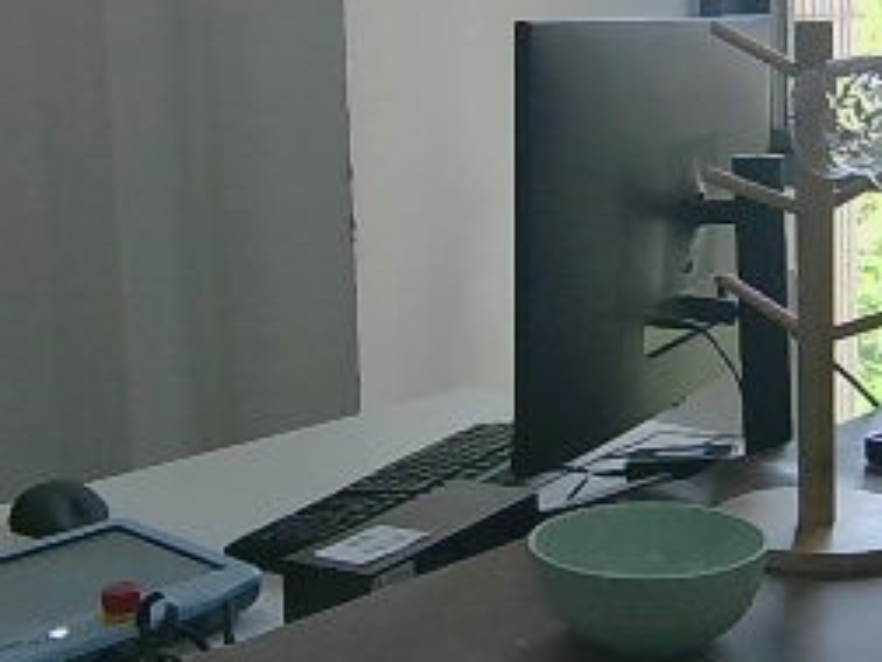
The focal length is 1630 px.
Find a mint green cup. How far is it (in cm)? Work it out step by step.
Pixel: (649, 583)
Edges: (540, 579), (761, 579)
Size in pixels = 761 - 540 = 221 px
Physical size ≈ 11.8 cm
Depth = focal length × physical size / size in pixels = 1630 × 11.8 / 221 = 87.0 cm
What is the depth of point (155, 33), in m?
2.767
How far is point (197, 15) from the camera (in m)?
2.765
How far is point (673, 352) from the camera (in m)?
1.342
